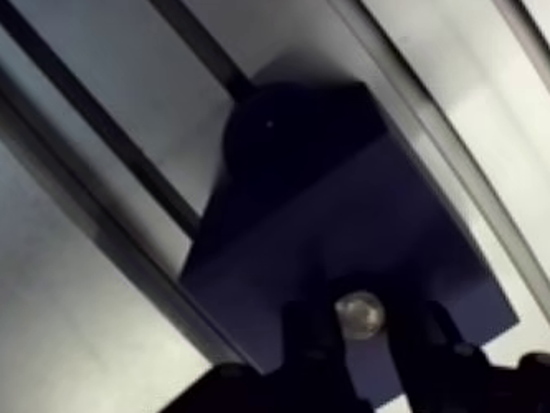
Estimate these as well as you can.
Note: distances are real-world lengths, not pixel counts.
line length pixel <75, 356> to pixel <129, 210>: 7.2 centimetres
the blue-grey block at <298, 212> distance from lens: 17.4 centimetres
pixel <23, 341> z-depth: 26.3 centimetres
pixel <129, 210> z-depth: 25.2 centimetres
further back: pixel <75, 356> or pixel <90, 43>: Pixel <75, 356>
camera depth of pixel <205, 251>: 19.0 centimetres
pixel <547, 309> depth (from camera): 26.7 centimetres
